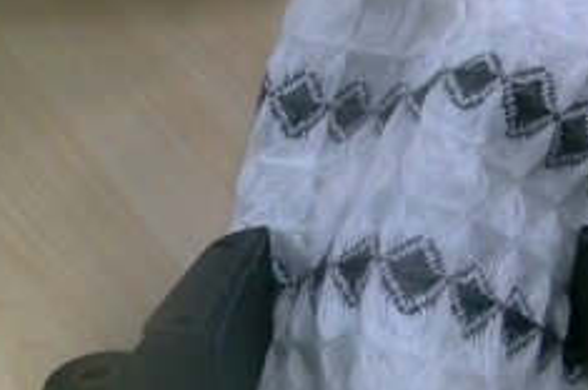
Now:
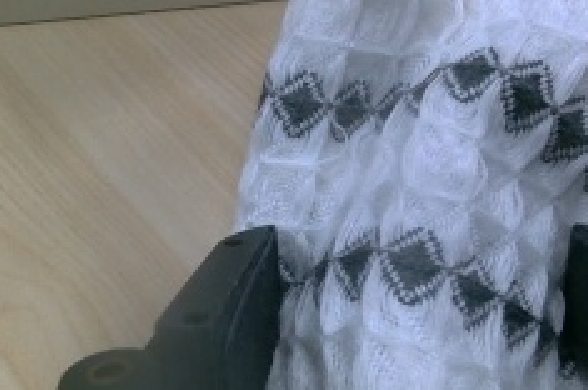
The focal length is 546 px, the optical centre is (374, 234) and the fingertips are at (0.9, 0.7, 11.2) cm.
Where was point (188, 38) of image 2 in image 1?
[195, 36]
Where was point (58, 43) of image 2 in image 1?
[72, 46]
